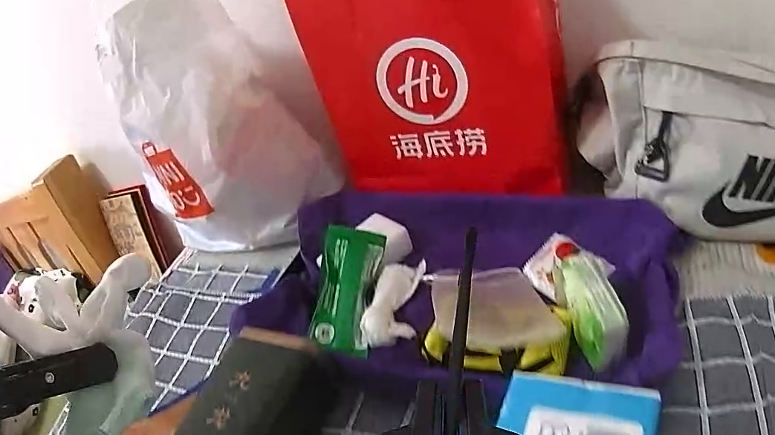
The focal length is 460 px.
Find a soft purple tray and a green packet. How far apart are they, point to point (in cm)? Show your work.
Soft purple tray: at (634, 231), depth ≈ 37.9 cm
Green packet: at (344, 291), depth ≈ 38.9 cm
Gap across the image ≈ 25.8 cm
Depth gap = 38.9 − 37.9 = 1.0 cm
Distance = √(gap across the image² + depth gap²) = √(25.8² + 1.0²) = 25.8 cm
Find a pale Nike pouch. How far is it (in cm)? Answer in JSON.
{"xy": [753, 142], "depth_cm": 31.6}
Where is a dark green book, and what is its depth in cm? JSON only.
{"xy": [255, 410], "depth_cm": 27.5}
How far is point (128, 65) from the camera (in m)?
0.33
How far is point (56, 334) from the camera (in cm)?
15.8
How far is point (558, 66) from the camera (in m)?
0.39
